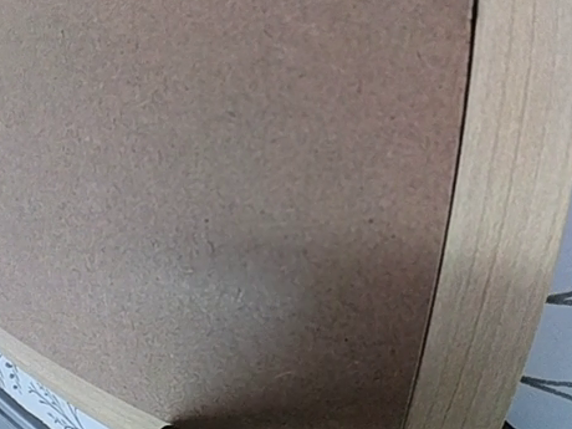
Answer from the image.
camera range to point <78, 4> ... 0.10 meters
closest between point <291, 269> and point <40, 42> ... point <291, 269>
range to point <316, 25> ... 0.07 meters
